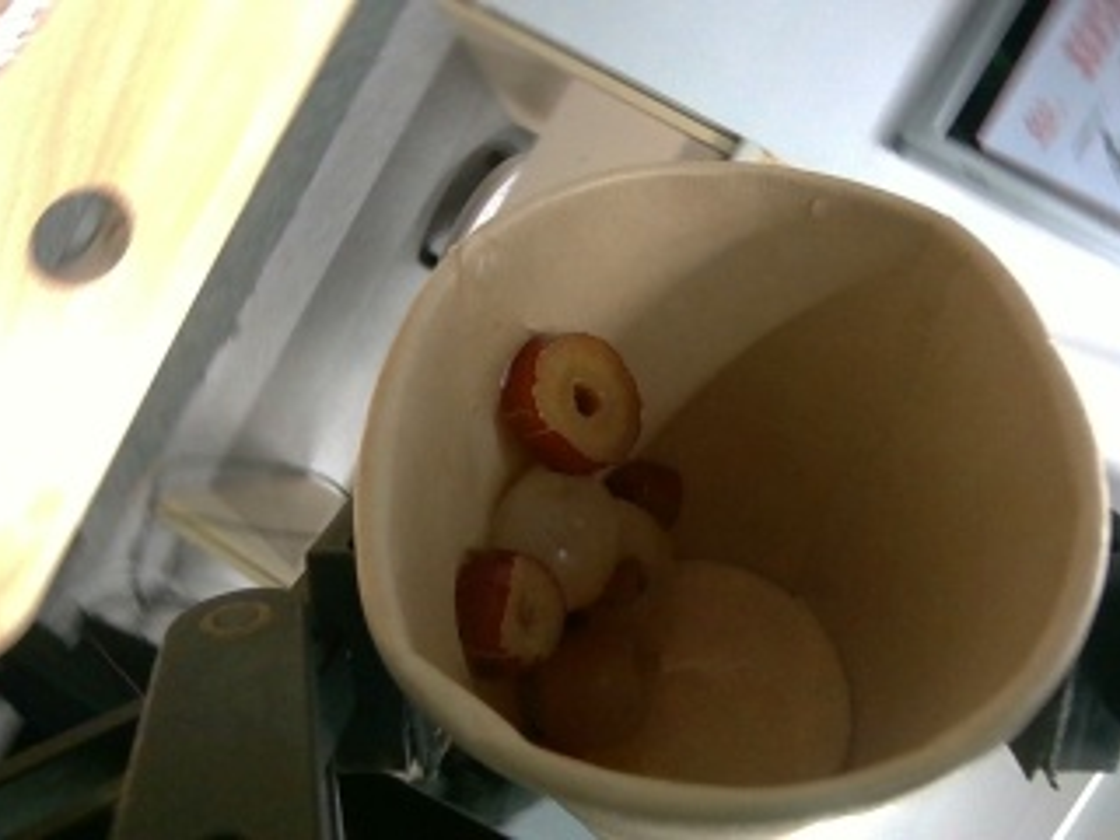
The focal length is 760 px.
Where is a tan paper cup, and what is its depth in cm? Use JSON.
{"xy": [866, 418], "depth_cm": 11.7}
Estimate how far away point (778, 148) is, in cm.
140.6
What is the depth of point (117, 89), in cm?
31.9
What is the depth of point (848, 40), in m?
1.378
